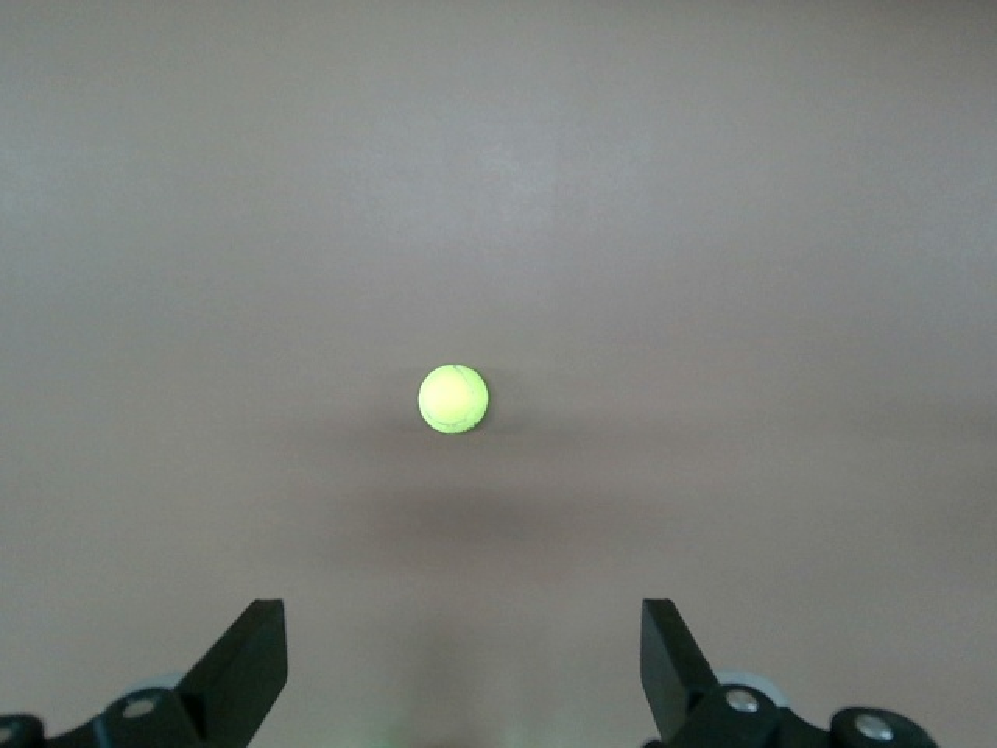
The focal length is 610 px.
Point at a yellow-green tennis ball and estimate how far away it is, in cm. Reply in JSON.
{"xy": [452, 393], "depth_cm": 56.1}
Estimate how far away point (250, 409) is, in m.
0.620
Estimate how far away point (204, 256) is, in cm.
59.6
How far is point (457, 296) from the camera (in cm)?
60.0
